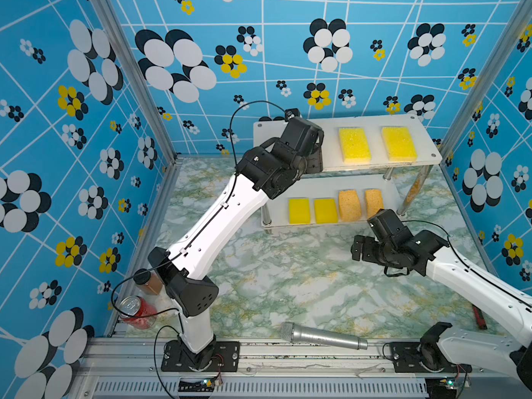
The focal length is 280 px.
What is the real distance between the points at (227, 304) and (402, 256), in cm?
54.0
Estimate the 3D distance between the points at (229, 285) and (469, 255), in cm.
79.6
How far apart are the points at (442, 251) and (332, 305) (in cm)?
41.5
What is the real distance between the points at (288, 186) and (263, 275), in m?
0.49
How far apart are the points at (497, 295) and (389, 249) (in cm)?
22.4
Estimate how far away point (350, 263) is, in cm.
92.1
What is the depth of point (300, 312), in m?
0.83
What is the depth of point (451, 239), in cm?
97.4
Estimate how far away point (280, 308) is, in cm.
83.7
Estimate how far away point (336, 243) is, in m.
0.97
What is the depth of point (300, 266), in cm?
91.9
